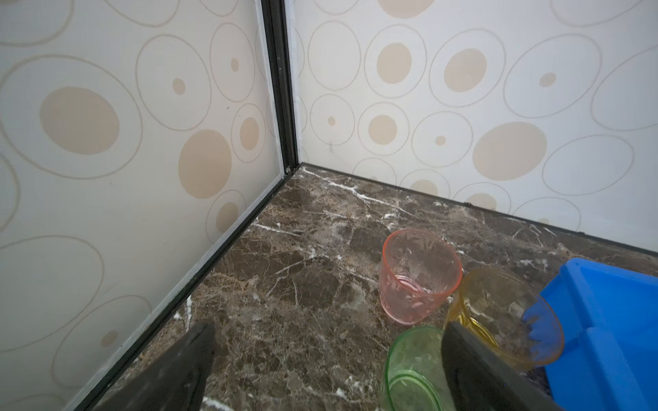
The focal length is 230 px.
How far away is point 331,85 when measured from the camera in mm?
459

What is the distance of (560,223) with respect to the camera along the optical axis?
43.7 centimetres

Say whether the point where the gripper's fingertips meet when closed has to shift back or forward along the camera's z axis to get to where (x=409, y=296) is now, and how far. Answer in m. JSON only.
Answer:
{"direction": "forward", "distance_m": 0.141}

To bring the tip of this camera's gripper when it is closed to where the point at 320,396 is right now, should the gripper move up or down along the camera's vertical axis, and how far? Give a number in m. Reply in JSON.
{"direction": "down", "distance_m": 0.136}

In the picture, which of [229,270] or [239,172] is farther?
[239,172]

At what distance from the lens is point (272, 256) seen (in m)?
0.365

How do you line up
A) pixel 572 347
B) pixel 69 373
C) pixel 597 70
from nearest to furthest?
pixel 572 347 → pixel 69 373 → pixel 597 70

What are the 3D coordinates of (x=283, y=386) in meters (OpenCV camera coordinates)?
(-0.045, 0.181, 0.248)

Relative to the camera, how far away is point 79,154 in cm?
22.5

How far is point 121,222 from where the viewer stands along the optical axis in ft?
0.902

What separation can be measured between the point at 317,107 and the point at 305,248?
0.945ft

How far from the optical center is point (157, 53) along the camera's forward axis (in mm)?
267

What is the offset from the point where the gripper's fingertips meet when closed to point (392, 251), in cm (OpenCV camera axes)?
(8.3, 0.2, 19.2)

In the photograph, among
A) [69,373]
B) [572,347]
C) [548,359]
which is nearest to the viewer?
[548,359]

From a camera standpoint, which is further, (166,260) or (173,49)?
(166,260)

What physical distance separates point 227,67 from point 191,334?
0.389 m

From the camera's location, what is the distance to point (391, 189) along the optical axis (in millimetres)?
484

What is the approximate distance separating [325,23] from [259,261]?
15.51 inches

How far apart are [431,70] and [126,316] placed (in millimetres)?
567

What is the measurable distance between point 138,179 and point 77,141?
2.65 inches

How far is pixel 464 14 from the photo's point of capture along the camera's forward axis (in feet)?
1.094

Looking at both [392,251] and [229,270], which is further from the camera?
[229,270]

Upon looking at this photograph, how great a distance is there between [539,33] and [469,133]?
0.145m

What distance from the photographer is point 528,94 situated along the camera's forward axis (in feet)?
1.173

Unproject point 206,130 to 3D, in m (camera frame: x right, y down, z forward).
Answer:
(-0.184, -0.108, 0.356)

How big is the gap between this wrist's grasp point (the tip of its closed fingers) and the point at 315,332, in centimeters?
21.6

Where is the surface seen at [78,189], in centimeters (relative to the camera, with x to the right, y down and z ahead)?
(-24.8, -1.5, 23.1)
